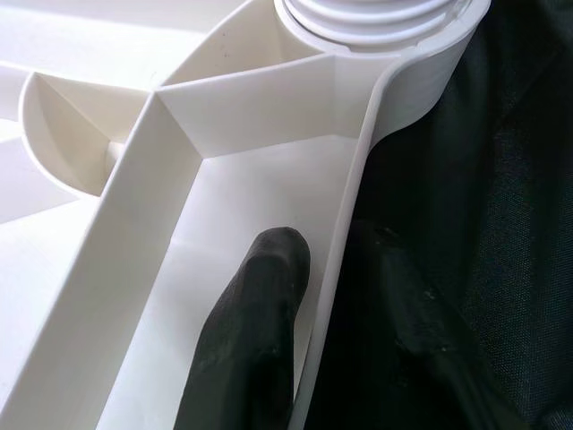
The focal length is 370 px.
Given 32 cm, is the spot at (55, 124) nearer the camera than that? Yes.
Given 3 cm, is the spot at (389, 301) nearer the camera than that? No.
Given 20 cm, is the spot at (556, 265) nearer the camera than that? Yes.
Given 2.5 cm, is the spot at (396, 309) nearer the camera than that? No.
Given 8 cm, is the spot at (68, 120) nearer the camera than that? No.
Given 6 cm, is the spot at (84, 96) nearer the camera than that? No.
